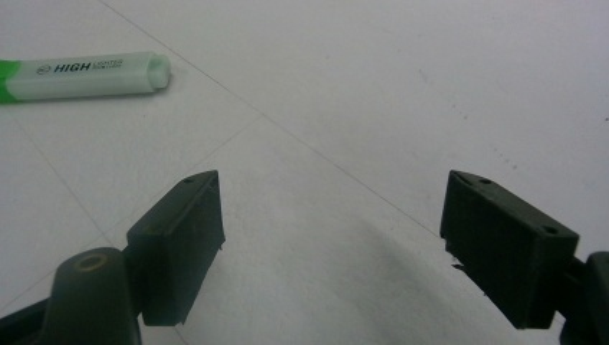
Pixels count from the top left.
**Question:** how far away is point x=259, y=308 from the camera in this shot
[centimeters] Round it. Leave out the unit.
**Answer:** 11

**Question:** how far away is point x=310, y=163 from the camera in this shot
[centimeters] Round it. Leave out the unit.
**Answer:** 15

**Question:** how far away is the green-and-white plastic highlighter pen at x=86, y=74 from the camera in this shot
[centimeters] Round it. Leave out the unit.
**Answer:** 17

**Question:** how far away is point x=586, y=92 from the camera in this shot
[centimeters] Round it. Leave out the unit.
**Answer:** 18

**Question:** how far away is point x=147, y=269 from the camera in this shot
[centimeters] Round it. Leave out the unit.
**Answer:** 6

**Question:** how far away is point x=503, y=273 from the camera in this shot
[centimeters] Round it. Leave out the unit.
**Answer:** 7

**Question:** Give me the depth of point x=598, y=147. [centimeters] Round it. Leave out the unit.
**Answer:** 16

